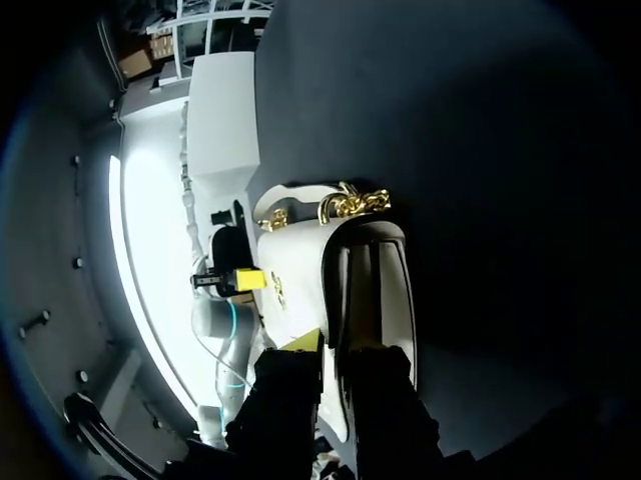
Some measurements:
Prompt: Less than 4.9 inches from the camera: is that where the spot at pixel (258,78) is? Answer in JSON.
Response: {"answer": false}

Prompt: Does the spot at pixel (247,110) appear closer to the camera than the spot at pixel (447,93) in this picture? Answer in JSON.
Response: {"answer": false}

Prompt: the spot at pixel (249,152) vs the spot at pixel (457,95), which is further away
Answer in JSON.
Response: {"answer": "spot at pixel (249,152)"}

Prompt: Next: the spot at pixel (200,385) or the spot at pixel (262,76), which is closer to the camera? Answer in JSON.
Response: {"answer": "spot at pixel (262,76)"}

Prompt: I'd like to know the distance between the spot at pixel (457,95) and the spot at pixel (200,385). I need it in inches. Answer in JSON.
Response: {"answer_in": 143.7}

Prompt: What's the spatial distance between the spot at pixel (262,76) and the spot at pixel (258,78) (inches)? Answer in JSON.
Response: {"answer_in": 1.5}

